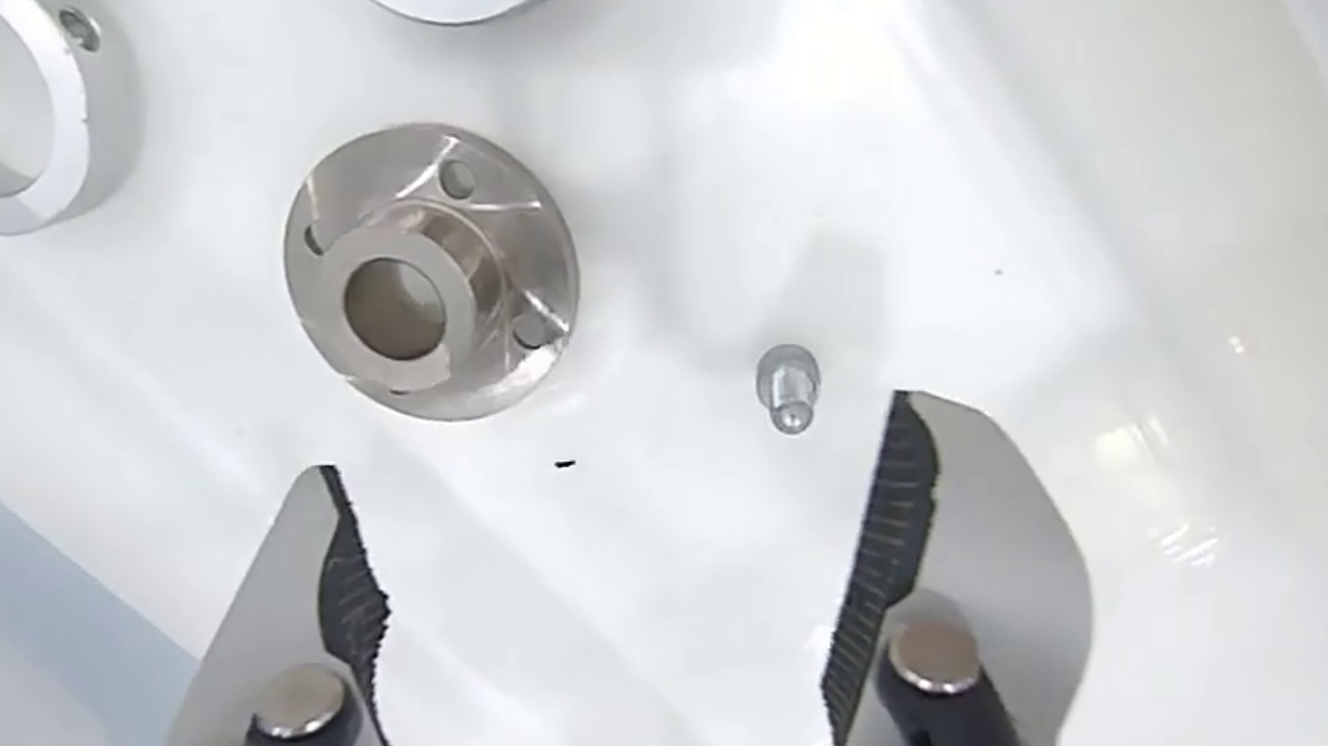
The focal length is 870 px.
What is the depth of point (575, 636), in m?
0.214
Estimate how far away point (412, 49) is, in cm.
15.1
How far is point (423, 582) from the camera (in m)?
0.211
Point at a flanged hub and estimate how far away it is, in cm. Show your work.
Location: (495, 245)
Edge pixels: (322, 159), (542, 380)
Apparent size = √((542 − 322)² + (380 − 159)²) = 312 px
Actual size ≈ 5.5 cm
Depth = focal length × actual size / apparent size = 870 × 5.5 / 312 = 15.3 cm
